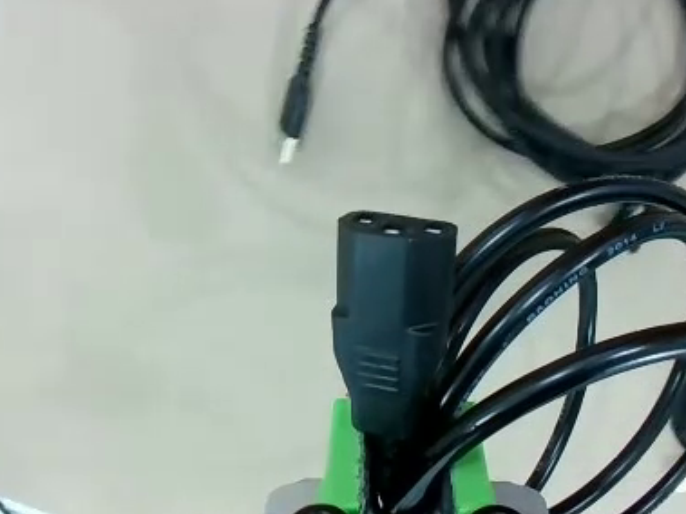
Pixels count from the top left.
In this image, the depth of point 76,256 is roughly 30.3 centimeters.
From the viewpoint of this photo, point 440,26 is 25.5 centimeters away.
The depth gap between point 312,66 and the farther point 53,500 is 11.7 centimeters.
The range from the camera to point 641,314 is 29.8 centimeters.
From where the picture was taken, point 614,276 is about 29.2 centimeters away.
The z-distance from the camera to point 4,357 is 32.8 centimeters.
